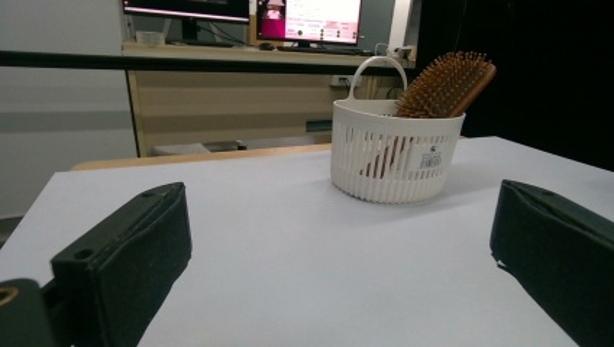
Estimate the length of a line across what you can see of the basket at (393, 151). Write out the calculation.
Real span ≈ 13.9 cm
Opposite edges: (334, 116), (452, 151)
Apparent span = √((452 - 334)² + (151 - 116)²) = 123 px
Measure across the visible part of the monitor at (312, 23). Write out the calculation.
Real span ≈ 59.0 cm
Opposite edges: (257, 23), (358, 23)
Apparent span = 358 - 257 = 101 px
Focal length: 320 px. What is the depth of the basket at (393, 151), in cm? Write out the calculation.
Depth = focal length · real span / apparent span = 320 · 13.9 / 123 = 36.2 cm
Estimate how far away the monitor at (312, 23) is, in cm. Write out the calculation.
Depth = focal length · real span / apparent span = 320 · 59.0 / 101 = 186.9 cm
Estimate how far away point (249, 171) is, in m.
0.430
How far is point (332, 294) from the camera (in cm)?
22.5
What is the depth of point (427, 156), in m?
0.340
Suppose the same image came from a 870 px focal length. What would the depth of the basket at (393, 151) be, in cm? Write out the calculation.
Depth = focal length · real span / apparent span = 870 · 13.9 / 123 = 98.3 cm
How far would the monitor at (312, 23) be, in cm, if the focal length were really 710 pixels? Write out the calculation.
Depth = focal length · real span / apparent span = 710 · 59.0 / 101 = 414.8 cm
